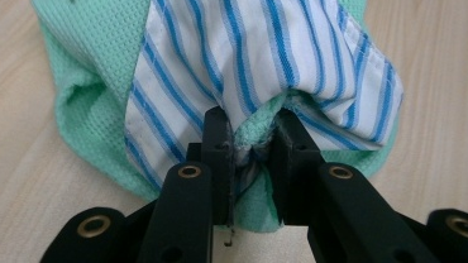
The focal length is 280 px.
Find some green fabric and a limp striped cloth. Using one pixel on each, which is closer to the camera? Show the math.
Green fabric: at (92, 13), depth ≈ 10.9 cm
Limp striped cloth: at (254, 38), depth ≈ 8.5 cm
Comparison: 8.5 < 10.9
Closer: limp striped cloth
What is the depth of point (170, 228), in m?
0.05
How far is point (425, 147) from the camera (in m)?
0.15
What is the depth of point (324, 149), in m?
0.11
